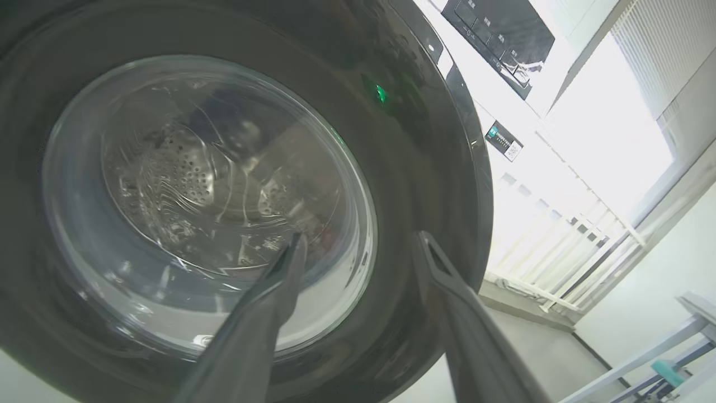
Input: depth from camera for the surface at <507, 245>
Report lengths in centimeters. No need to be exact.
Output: approximately 148 cm
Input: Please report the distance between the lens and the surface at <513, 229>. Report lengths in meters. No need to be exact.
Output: approximately 1.44 m
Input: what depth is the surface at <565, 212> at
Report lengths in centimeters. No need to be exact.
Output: approximately 142 cm
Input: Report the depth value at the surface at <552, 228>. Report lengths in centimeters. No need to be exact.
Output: approximately 146 cm
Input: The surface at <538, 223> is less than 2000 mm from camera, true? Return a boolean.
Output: true
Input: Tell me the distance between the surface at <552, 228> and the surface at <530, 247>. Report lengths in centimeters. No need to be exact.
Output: approximately 15 cm
